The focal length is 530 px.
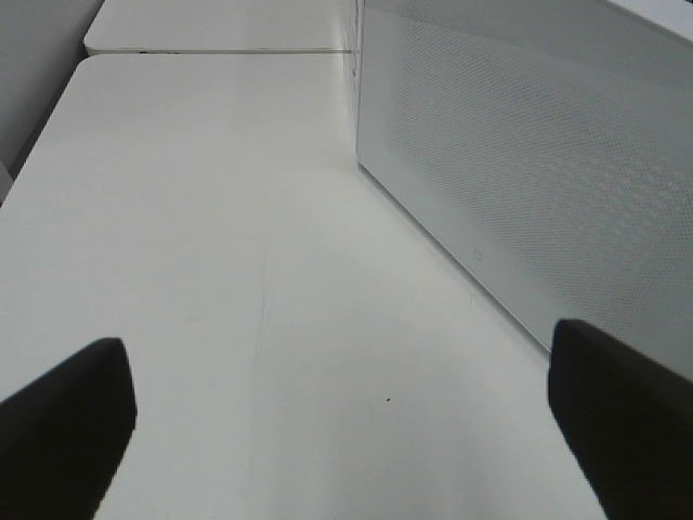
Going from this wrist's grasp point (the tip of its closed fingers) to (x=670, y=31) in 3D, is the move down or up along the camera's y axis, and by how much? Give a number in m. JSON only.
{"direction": "up", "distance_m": 0.121}

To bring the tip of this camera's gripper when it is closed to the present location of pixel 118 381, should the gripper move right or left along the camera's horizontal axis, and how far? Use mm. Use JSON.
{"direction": "left", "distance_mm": 48}

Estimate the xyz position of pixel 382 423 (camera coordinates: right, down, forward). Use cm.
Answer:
(2.7, 13.0, 37.2)

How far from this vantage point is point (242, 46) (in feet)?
2.293

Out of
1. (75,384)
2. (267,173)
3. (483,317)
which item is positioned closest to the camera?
(75,384)

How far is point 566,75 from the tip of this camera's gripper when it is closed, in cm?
23.8

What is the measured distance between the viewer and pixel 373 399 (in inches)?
15.13

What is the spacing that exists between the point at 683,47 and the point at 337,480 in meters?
0.306

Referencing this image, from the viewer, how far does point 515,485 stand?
0.346m

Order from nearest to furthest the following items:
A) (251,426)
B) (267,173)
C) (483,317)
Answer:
1. (251,426)
2. (483,317)
3. (267,173)

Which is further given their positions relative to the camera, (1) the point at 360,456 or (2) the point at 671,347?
(1) the point at 360,456

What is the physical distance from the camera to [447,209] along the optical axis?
0.438 meters

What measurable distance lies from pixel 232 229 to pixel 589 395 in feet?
1.364

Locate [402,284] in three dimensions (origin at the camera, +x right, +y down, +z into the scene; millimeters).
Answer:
(49, 40, 450)

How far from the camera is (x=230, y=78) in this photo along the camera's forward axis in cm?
65.2

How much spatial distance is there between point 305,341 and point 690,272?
257mm

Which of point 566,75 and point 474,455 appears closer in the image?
point 566,75

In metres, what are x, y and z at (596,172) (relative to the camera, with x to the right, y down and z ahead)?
(0.139, -0.035, 0.299)

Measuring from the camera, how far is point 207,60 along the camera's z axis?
0.679 m

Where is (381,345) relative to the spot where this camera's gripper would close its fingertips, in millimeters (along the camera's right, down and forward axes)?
(29, 52, 292)

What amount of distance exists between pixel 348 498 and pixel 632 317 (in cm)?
20.6

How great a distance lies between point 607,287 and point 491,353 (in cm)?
11.3

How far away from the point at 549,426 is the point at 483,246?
0.135 meters

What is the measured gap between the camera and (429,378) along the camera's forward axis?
39.4cm

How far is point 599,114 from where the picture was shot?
0.282m

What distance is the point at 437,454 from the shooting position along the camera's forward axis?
0.359 meters
